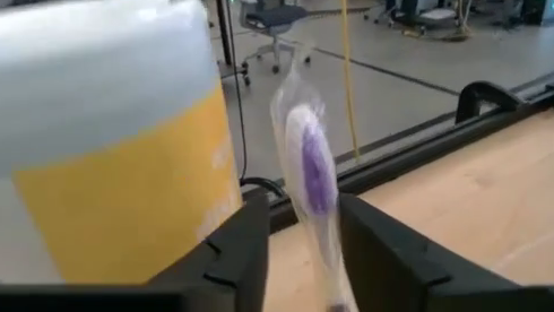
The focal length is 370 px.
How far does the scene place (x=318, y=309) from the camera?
0.841ft

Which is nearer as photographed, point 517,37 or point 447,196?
point 447,196

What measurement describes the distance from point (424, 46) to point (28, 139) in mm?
4045

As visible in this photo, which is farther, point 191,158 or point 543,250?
point 543,250

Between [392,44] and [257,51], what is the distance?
4.692 feet

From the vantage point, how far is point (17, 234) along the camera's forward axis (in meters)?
0.093

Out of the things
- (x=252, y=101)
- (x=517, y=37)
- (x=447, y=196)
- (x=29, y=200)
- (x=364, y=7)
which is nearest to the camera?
(x=29, y=200)

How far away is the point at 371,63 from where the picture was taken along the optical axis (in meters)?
3.393

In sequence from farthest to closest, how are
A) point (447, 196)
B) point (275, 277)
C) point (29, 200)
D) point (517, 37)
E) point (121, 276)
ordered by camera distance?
point (517, 37) → point (447, 196) → point (275, 277) → point (121, 276) → point (29, 200)

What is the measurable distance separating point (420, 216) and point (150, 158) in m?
0.283

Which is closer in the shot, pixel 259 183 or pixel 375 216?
pixel 375 216

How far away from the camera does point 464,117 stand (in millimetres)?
512

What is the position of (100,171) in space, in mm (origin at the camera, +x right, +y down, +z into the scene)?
(-46, 4, 93)

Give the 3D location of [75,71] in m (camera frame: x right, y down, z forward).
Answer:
(-0.047, -0.020, 0.083)

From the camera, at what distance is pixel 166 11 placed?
106mm

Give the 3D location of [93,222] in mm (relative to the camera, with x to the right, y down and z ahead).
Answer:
(-50, 18, 98)

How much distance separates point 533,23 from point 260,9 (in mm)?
3021

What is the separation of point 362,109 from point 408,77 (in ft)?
2.324

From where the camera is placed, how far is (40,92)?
0.081m

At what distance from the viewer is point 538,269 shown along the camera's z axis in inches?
10.60

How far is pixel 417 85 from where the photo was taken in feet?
9.302

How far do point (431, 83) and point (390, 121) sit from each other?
0.739 m

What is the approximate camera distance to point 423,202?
345 mm
